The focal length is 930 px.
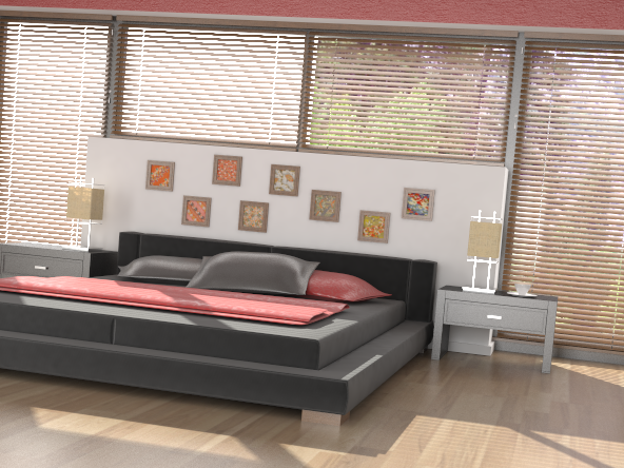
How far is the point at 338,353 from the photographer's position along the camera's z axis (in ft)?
13.6

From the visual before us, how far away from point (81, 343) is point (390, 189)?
2.64 meters

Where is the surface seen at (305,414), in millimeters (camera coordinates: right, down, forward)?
(-27, 719, 3699)

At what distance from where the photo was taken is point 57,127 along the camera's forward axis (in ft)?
23.0

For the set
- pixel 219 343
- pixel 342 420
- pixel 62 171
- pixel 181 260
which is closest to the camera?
pixel 342 420

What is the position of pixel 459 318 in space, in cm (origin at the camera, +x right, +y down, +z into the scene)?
(87, 50, 551)

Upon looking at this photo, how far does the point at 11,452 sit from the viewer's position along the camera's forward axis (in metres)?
2.96

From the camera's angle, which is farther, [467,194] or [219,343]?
[467,194]

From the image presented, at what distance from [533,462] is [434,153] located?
10.7 feet

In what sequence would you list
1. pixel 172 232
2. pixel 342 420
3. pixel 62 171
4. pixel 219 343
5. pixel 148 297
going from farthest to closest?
pixel 62 171 → pixel 172 232 → pixel 148 297 → pixel 219 343 → pixel 342 420

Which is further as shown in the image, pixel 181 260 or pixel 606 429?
pixel 181 260

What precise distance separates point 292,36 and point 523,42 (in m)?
1.58

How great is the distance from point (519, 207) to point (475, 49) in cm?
109

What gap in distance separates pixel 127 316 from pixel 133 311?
7.7 inches

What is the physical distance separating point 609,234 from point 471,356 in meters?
1.21

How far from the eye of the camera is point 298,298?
16.3 ft

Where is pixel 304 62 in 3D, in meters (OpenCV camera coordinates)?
(-0.05, -1.18, 6.51)

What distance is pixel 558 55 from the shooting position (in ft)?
19.8

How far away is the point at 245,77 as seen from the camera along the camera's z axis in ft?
21.6

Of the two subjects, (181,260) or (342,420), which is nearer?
(342,420)

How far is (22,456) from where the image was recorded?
2925mm

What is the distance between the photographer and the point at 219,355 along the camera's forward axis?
3928 mm

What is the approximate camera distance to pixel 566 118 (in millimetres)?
6086
